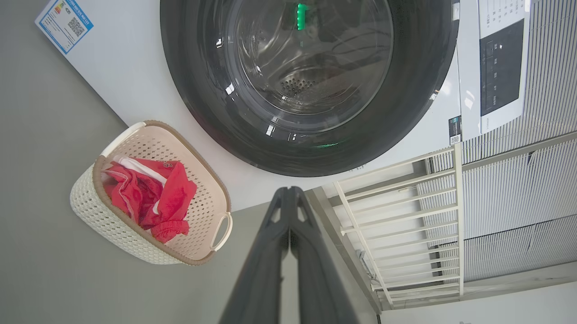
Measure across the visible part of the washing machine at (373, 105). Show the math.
True size ≈ 88.6 cm
Edge pixels: (108, 105), (522, 105)
Apparent size = 522 − 108 = 414 px
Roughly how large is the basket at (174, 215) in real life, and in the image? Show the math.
True size ≈ 28.9 cm
Edge pixels: (103, 152), (214, 251)
Apparent size = √((214 − 103)² + (251 − 152)²) = 149 px
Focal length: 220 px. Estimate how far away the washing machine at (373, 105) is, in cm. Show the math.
Depth = focal length × true size ÷ apparent size = 220 × 88.6 ÷ 414 = 47.1 cm
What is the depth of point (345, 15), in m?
0.374
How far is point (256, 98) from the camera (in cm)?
46.4
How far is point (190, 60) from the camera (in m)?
0.379
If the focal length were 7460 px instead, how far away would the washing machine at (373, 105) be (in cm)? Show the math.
Depth = focal length × true size ÷ apparent size = 7460 × 88.6 ÷ 414 = 1596.5 cm
